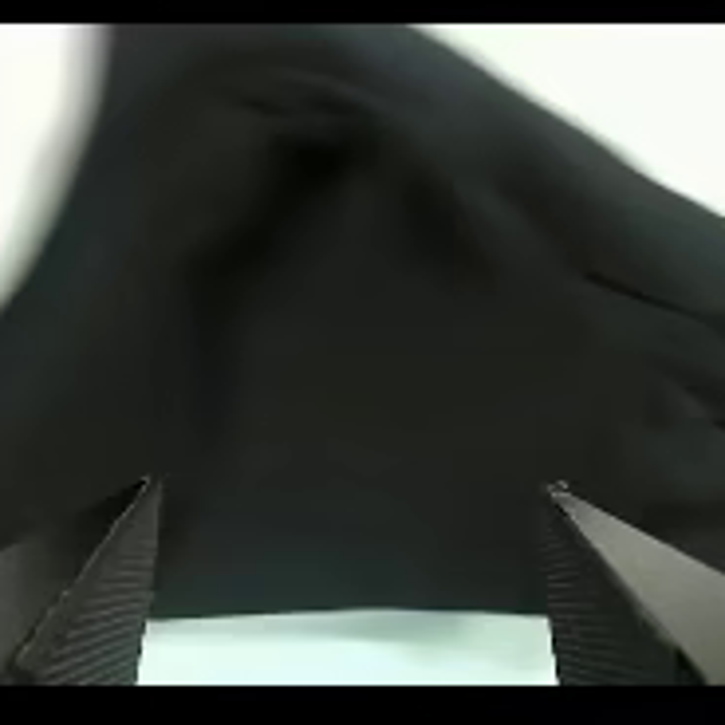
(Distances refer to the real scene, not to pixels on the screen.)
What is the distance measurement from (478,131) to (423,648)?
190 mm

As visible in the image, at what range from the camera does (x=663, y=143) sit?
1.226 ft

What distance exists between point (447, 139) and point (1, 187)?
0.463 feet

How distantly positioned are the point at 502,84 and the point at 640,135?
0.075 m

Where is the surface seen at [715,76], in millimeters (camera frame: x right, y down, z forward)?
(142, -115, 382)

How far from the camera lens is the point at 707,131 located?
1.264ft

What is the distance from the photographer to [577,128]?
348mm

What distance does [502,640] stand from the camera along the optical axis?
0.377m

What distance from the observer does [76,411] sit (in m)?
0.279

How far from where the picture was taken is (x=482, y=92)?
0.319 metres

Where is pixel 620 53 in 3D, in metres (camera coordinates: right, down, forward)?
(0.096, -0.115, 0.353)

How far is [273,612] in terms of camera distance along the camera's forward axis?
312 millimetres

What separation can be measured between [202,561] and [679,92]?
0.255m

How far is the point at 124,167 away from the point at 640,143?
20.2cm

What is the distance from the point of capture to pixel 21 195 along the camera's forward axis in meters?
0.254

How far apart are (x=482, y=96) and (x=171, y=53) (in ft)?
0.353

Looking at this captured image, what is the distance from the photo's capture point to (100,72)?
0.851 ft

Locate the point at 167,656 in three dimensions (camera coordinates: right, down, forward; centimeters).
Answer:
(-6.1, 9.3, 29.8)
